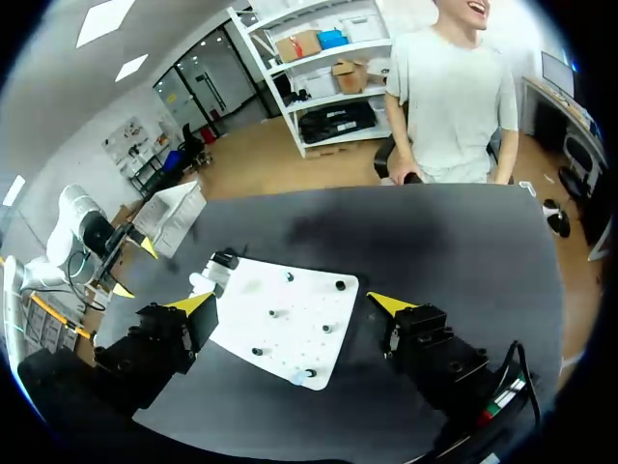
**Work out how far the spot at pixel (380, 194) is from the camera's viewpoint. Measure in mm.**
around 354 mm

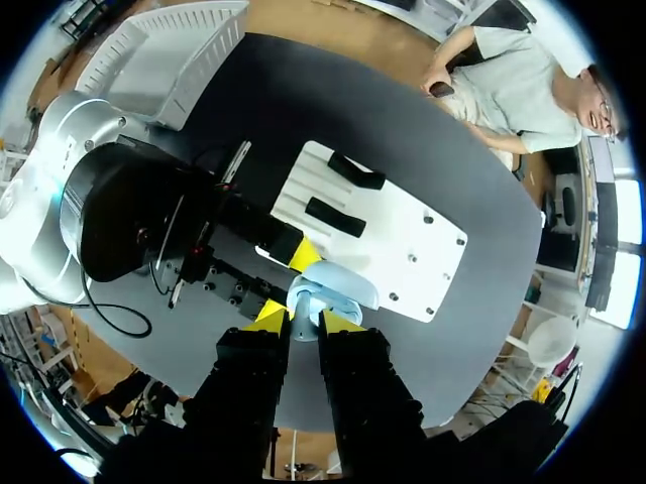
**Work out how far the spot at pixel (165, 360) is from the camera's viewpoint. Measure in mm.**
around 262 mm

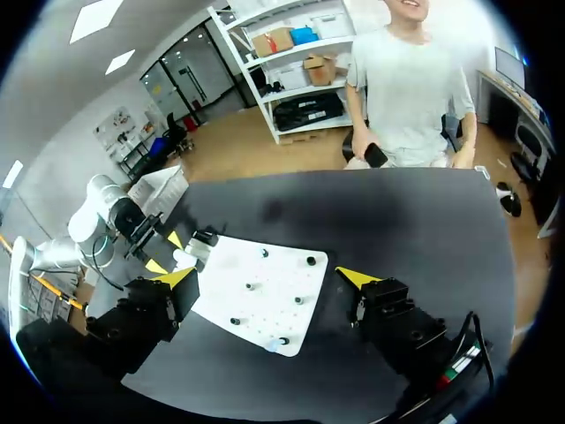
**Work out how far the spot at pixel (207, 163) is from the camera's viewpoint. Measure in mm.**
around 2486 mm

